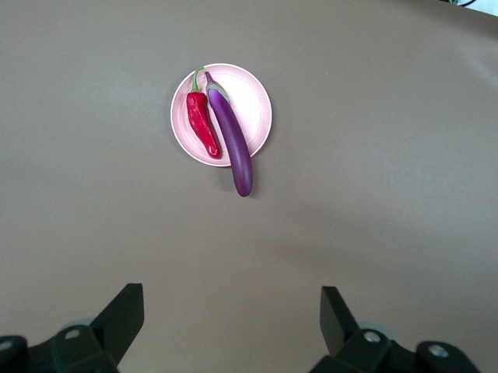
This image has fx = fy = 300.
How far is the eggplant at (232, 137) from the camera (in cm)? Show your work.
Actual span ≈ 22.8 cm
Opposite edges: (214, 81), (250, 193)
Span in the image = √((250 − 214)² + (193 − 81)²) = 118 px
Distance = focal length × actual span ÷ span in the image = 300 × 22.8 ÷ 118 = 58.0 cm
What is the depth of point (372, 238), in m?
0.647
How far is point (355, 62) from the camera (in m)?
0.606
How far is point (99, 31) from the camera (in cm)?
59.3
